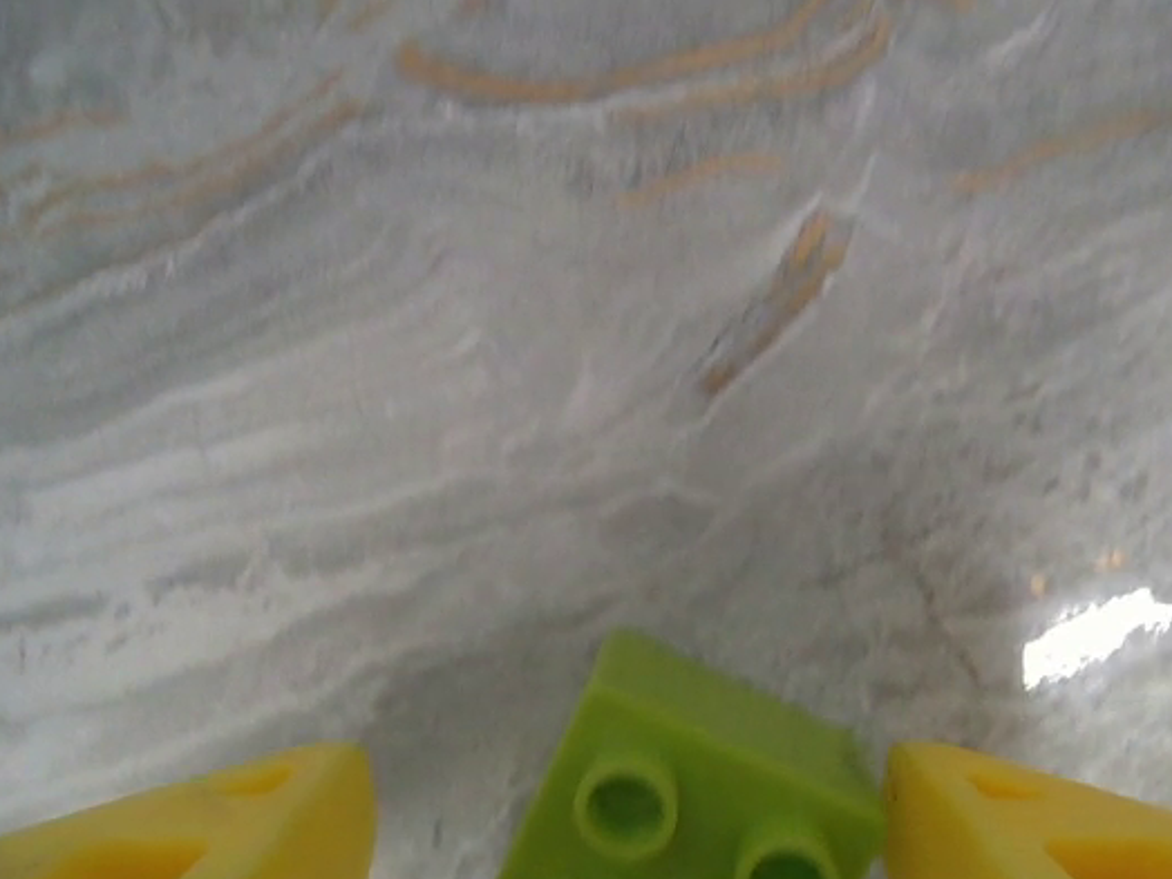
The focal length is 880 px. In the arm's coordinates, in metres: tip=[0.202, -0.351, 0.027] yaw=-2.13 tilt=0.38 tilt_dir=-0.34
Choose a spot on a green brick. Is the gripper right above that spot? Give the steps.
Green brick: at (698, 842)
Where the gripper would land: (624, 792)
Offset right in the image: about 0.008 m
Offset up in the image: about 0.000 m
Image right, in the arm's axes = (cos(yaw), sin(yaw)) = (cos(-2.13), sin(-2.13)) = (-0.531, -0.848)
Image up, in the arm's axes = (-sin(yaw), cos(yaw)) = (0.848, -0.531)
Move = offset right * image right + offset up * image up = 0.008 * (-0.531, -0.848) + 0.000 * (0.848, -0.531) = (-0.004, -0.007) m
Goal = tip + move = (0.202, -0.351) + (-0.004, -0.007) = (0.198, -0.358) m
Distance to move = sqrt((-0.004)^2 + (-0.007)^2) = 0.008 m
Lined up (within 0.02 m)? 0.008 < 0.02, so yes
